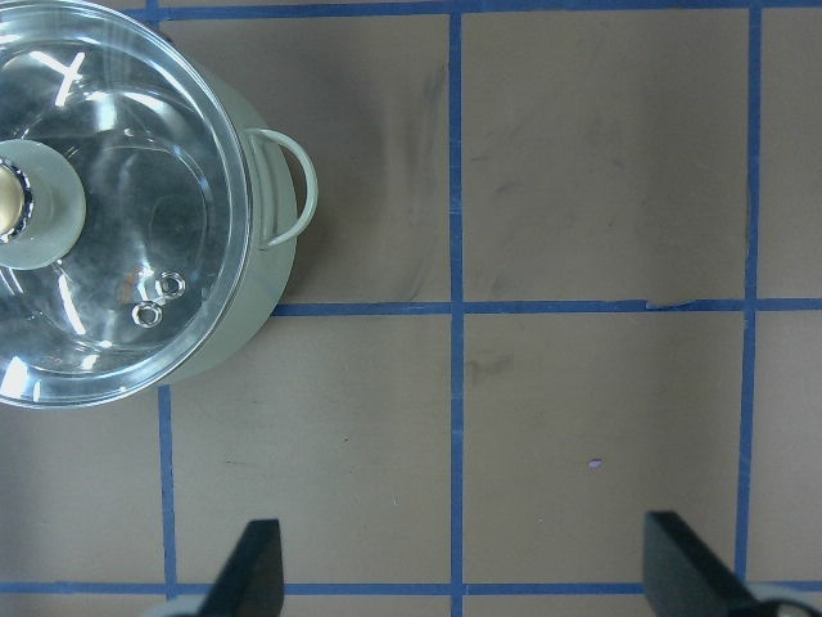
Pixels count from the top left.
(1) If I'm the end effector, what's the offset to the lid seen at column 103, row 193 from my fingertips?
Solution: Left 8.9 inches, up 4.5 inches, forward 10.2 inches
